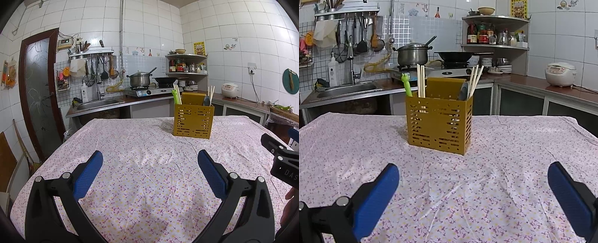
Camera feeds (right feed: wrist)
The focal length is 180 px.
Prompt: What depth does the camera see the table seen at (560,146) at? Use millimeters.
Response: Around 428 millimeters.

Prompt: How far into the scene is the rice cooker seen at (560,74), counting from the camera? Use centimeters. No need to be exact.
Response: Estimated at 118 centimeters.

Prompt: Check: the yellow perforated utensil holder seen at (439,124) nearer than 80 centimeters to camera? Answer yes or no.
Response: yes

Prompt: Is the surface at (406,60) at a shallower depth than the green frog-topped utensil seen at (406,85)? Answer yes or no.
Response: no

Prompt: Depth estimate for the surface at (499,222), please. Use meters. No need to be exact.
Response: 0.24 meters or so.

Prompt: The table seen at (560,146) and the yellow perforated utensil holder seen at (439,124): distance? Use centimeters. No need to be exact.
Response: approx 33 centimeters

